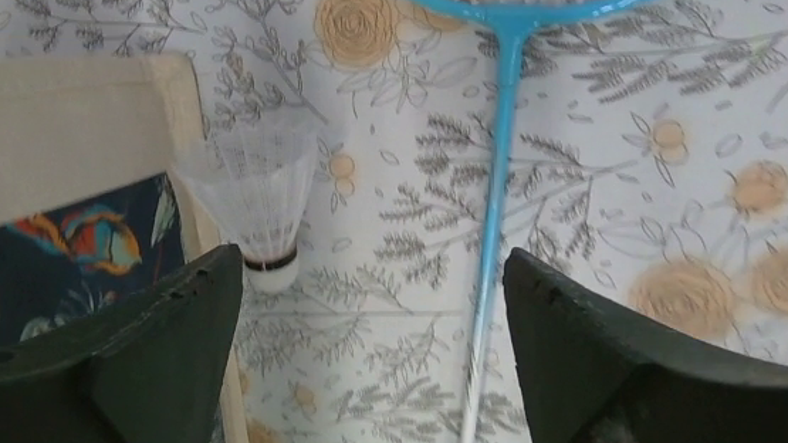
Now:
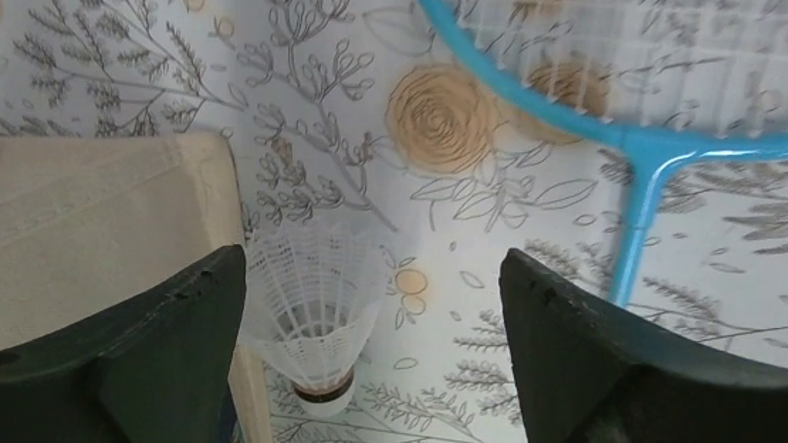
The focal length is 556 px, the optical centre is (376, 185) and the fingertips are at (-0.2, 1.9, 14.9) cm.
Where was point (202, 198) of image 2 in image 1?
[170, 112]
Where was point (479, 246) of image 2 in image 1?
[392, 126]
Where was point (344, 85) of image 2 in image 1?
[281, 3]
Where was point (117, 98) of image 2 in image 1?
[100, 36]
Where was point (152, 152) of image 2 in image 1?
[129, 69]
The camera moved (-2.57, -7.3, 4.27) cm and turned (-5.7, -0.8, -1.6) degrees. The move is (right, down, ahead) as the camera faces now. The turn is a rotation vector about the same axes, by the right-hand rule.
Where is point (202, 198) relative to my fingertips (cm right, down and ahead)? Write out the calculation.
Same point in image 1: (170, 112)
Lens distortion: small
Corrected for the turn = (170, 112) rotated by (5.7, 0.8, 1.6) degrees = (178, 50)
Parallax in y = 50 − 198 = -148 px
Pixels from centre = 50 − 185 = -135 px
Depth = (focal length × move down − pixels from centre × move ahead) ÷ parallax = (556 × (-7.3) − (-135) × 4.27) ÷ (-148) = (-4058.8 − (-576.45)) ÷ (-148) = -3482.35 ÷ (-148) = 23.5 cm
Right of the camera = (x − centre x) × depth ÷ focal length = (202 − 376) × 23.5 ÷ 556 = -7.4 cm
Down from the camera = (y − centre y) × depth ÷ focal length = (198 − 185) × 23.5 ÷ 556 = 0.5 cm
Offset = (right, down, depth) − fingertips = (-7.4, 0.5, 23.5) − (-0.2, 1.9, 14.9) = (-7.2, -1.4, 8.6) cm
Between the fingers? no
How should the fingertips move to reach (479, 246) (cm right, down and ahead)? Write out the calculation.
Same point in image 1: (392, 126)
Lens distortion: small
Corrected for the turn = (392, 126) rotated by (5.7, 0.8, 1.6) degrees = (403, 70)
Parallax in y = 70 − 246 = -176 px
Pixels from centre = 70 − 185 = -115 px
Depth = (focal length × move down − pixels from centre × move ahead) ÷ parallax = (556 × (-7.3) − (-115) × 4.27) ÷ (-176) = (-4058.8 − (-491.05)) ÷ (-176) = -3567.75 ÷ (-176) = 20.3 cm
Right of the camera = (x − centre x) × depth ÷ focal length = (479 − 376) × 20.3 ÷ 556 = 3.8 cm
Down from the camera = (y − centre y) × depth ÷ focal length = (246 − 185) × 20.3 ÷ 556 = 2.2 cm
Offset = (right, down, depth) − fingertips = (3.8, 2.2, 20.3) − (-0.2, 1.9, 14.9) = (4.0, 0.3, 5.4) cm
Between the fingers? no
